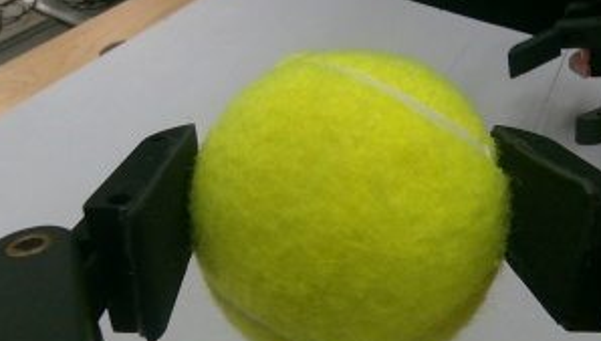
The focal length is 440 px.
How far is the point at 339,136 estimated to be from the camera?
65 mm

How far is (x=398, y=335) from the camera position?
0.222 ft

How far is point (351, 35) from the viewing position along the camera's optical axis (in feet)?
1.572

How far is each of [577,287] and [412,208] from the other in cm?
3.9

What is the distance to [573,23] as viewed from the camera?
0.327 meters

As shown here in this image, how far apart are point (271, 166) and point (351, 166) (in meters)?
0.012

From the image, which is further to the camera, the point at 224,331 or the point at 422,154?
the point at 224,331

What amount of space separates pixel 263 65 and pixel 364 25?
13.8 centimetres

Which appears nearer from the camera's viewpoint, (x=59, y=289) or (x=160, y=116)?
(x=59, y=289)

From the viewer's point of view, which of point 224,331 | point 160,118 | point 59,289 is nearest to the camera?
point 59,289

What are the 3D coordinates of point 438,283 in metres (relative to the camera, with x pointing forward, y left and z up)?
(0.065, -0.021, -0.017)

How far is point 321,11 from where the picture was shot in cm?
51.5

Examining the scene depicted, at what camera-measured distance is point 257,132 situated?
0.070 m

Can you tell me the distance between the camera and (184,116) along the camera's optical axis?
378 millimetres

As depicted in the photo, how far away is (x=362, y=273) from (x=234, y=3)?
0.511 m

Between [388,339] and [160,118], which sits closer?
[388,339]

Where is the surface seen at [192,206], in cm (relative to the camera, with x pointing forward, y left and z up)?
(8.6, 2.1, -0.7)

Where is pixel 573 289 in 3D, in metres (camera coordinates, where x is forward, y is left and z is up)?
(0.076, -0.049, -0.021)

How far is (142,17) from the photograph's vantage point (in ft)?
1.770

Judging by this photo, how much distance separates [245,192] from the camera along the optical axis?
6.9 centimetres

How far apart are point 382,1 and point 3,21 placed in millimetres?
1866

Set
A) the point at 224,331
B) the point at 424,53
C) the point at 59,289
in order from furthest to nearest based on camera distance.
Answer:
1. the point at 424,53
2. the point at 224,331
3. the point at 59,289

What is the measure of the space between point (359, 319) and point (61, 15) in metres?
2.097
